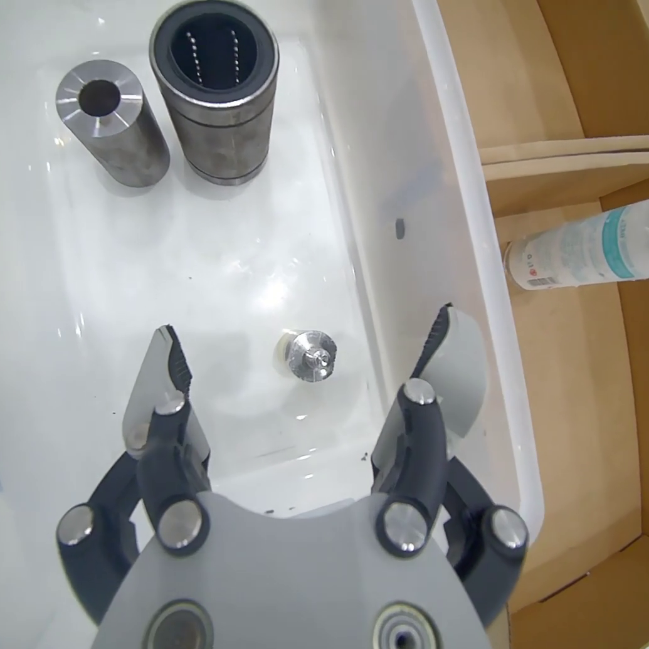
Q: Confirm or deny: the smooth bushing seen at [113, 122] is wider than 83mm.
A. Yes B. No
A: B
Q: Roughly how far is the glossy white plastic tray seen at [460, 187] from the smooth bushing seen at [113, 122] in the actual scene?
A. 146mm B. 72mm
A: A
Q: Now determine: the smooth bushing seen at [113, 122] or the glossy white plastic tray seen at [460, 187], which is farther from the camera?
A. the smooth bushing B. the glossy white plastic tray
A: A
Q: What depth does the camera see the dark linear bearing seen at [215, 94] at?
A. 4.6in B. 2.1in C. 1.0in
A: A
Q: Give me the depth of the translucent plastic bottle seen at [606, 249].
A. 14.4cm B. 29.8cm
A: A
